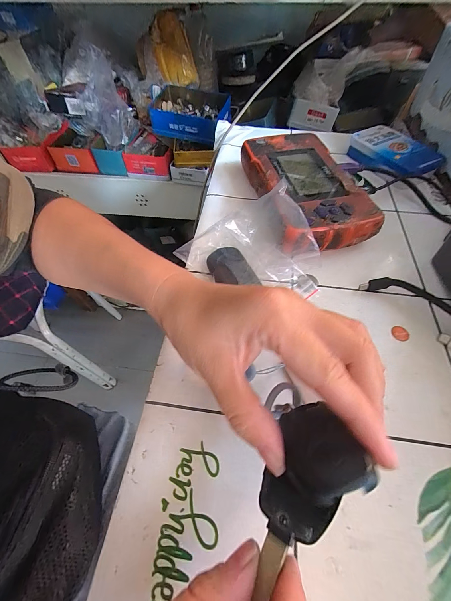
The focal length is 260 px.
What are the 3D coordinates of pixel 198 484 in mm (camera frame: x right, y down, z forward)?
(-16, 112, 155)

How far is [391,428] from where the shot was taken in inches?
6.80

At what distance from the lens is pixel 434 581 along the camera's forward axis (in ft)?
0.434

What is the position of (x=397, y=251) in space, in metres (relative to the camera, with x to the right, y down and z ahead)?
(0.184, -0.053, 0.273)

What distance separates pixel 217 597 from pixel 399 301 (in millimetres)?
236

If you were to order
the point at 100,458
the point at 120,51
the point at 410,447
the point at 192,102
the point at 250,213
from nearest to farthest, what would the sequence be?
the point at 410,447 → the point at 250,213 → the point at 100,458 → the point at 192,102 → the point at 120,51

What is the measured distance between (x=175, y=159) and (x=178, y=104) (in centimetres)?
13.4

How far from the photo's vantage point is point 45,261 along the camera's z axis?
0.739ft

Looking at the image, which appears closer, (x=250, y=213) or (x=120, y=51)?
(x=250, y=213)

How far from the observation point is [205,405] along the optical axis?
180mm

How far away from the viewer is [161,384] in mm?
187

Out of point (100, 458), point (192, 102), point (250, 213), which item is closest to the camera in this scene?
point (250, 213)

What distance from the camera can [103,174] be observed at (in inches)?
23.06

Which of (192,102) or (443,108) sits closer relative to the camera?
(443,108)

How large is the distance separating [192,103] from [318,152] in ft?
1.361

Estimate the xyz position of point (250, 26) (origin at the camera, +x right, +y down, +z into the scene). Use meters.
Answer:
(0.067, -0.728, 0.680)

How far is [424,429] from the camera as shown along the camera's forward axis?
0.563 feet

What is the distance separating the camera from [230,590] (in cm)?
9.0

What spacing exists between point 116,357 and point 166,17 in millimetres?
964

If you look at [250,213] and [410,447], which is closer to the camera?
[410,447]

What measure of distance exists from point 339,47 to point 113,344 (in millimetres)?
1132

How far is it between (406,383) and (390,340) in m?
0.034

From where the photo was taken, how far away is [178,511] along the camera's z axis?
14.8 centimetres
